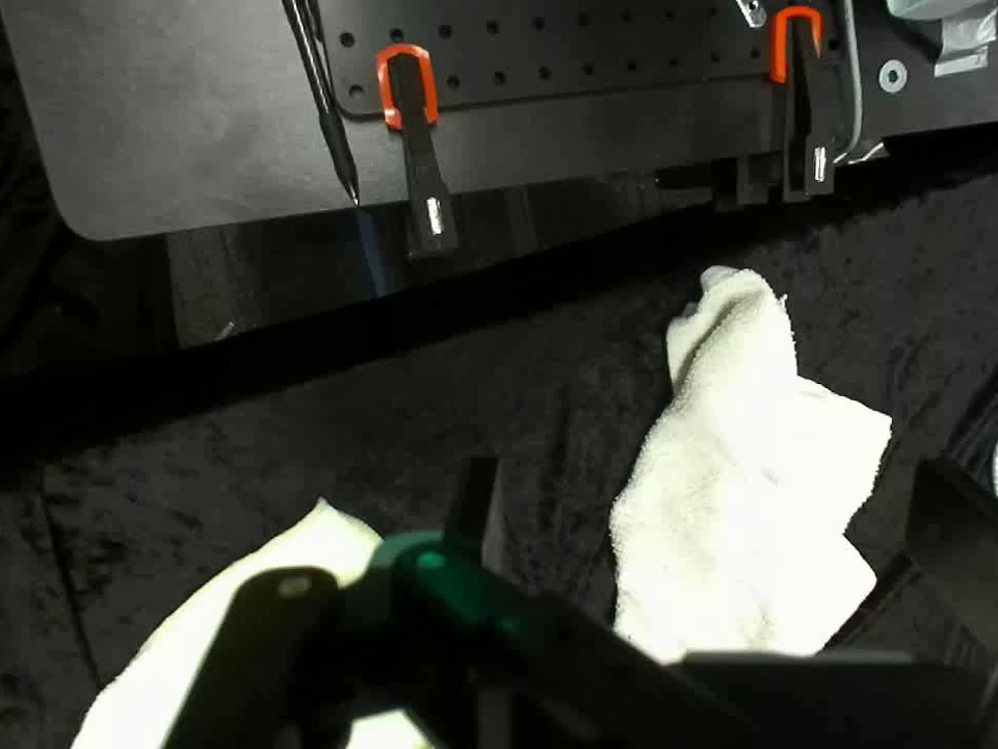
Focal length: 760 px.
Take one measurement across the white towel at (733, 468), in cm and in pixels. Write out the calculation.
True size ≈ 16.6 cm
Edges: (637, 458), (873, 483)
Size in the image = sqrt((873 - 637)^2 + (483 - 458)^2) = 237 px
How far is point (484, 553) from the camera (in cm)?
12.7
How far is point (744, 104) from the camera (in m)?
0.464
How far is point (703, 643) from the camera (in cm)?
48.9
